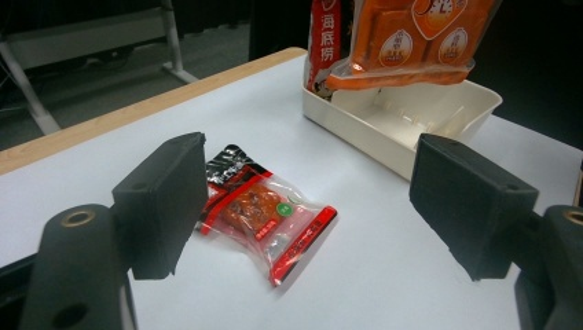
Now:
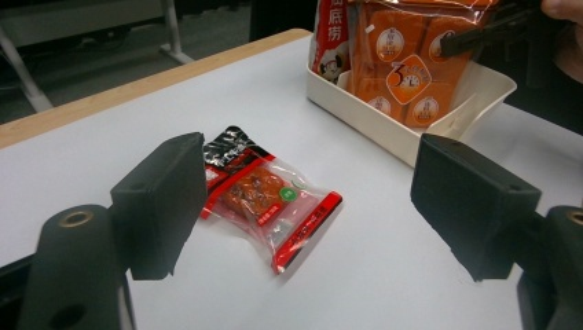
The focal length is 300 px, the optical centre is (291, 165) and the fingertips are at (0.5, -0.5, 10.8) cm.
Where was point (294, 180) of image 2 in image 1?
[291, 196]
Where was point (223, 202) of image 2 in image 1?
[222, 218]
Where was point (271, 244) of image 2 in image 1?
[269, 257]
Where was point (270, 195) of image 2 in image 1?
[267, 211]
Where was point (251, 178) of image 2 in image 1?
[249, 195]
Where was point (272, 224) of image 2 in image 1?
[270, 239]
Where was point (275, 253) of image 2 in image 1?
[272, 267]
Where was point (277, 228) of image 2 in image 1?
[274, 242]
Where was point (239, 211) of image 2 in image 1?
[238, 226]
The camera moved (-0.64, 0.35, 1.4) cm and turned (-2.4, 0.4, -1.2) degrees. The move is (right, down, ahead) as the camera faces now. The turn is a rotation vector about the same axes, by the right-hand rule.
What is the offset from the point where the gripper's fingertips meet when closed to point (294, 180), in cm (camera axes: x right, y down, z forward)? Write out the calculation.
In image 1: (291, 196)
Lens distortion: small
Corrected for the turn = (291, 196) rotated by (2.4, -0.4, 1.2) degrees = (288, 183)
Parallax in x = 288 - 294 = -6 px, too small to triangulate
Depth ≈ 31.4 cm
Right of the camera = (x - centre x) × depth / focal length = (294 - 291) × 31.4 / 300 = 0.3 cm
Down from the camera = (y - centre y) × depth / focal length = (180 - 165) × 31.4 / 300 = 1.6 cm
From the fingertips = (right, down, depth) - fingertips = (0.3, 1.6, 31.4) - (0.5, -0.5, 10.8) = (-0.2, 2.1, 20.6) cm
Between the fingers? no
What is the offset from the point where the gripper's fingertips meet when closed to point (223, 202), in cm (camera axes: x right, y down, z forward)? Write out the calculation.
In image 1: (222, 218)
Lens distortion: small
Corrected for the turn = (222, 218) rotated by (2.4, -0.4, 1.2) degrees = (219, 204)
Parallax in x = 219 - 223 = -4 px, too small to triangulate
Depth ≈ 27.9 cm
Right of the camera = (x - centre x) × depth / focal length = (223 - 291) × 27.9 / 300 = -6.3 cm
Down from the camera = (y - centre y) × depth / focal length = (202 - 165) × 27.9 / 300 = 3.4 cm
From the fingertips = (right, down, depth) - fingertips = (-6.3, 3.4, 27.9) - (0.5, -0.5, 10.8) = (-6.8, 3.9, 17.1) cm
Between the fingers? no
